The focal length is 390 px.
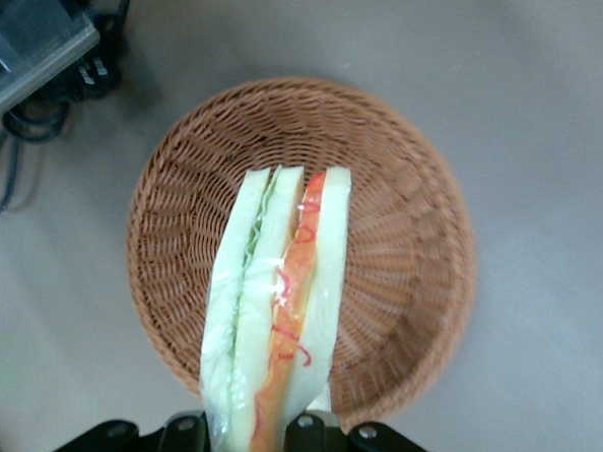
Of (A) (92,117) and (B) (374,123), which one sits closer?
(B) (374,123)

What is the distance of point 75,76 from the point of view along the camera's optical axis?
363mm

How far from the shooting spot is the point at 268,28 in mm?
358

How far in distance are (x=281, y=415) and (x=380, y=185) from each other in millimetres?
249

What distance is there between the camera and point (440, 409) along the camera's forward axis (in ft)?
1.14

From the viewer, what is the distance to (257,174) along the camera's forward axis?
17.1cm

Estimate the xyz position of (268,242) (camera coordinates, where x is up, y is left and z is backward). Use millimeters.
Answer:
(-6, 12, -144)

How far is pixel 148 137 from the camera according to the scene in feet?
1.31

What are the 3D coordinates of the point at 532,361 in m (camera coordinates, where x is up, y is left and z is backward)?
(-0.114, -0.195, -0.322)

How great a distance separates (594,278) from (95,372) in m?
0.50

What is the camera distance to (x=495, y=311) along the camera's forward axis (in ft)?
1.07

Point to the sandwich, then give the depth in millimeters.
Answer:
(278, 319), 129 millimeters

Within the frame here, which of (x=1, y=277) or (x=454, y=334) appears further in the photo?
(x=1, y=277)

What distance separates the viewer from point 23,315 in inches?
18.41

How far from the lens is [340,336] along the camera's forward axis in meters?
0.35

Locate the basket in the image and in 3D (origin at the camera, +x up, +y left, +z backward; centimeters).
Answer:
[410, 229], at (-0.3, -9.1, -32.7)

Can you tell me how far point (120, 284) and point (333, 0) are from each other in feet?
1.15

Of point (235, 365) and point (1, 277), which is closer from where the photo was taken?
point (235, 365)

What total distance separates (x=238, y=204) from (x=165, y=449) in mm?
89
